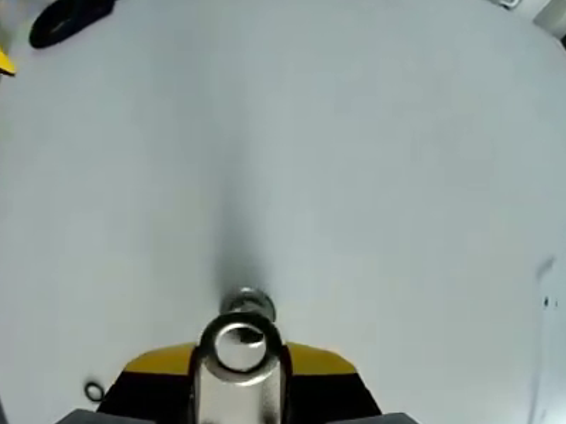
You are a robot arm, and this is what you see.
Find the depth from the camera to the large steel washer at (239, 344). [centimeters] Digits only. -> 18.9
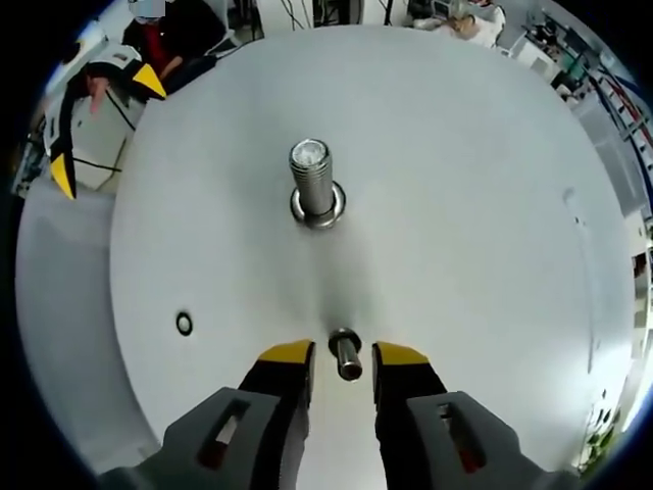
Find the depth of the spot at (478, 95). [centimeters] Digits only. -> 19.5
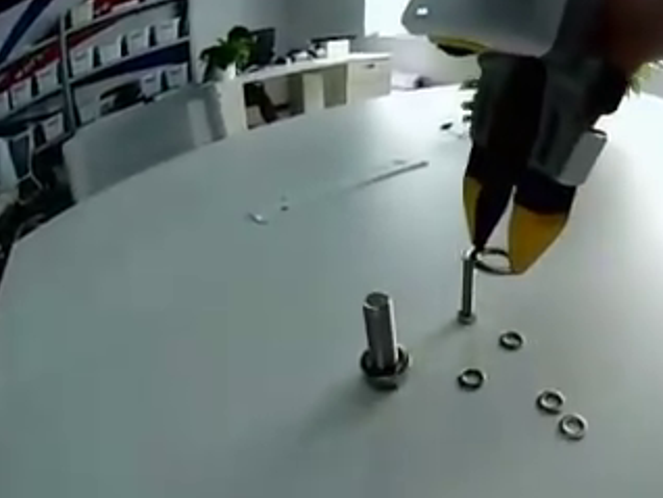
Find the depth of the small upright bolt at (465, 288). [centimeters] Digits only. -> 33.2
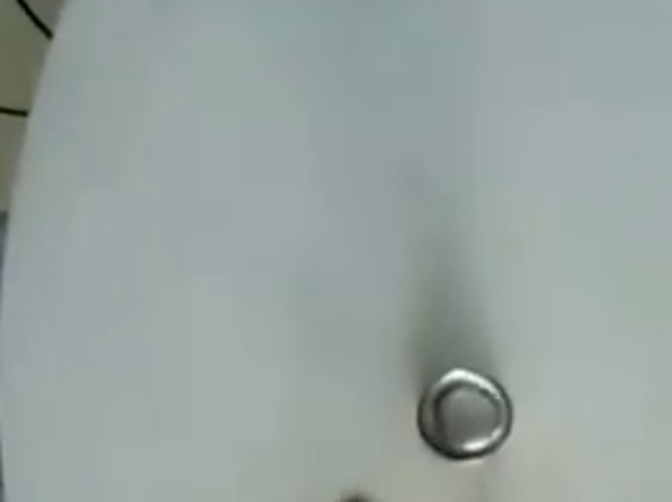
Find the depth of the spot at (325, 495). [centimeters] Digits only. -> 20.8
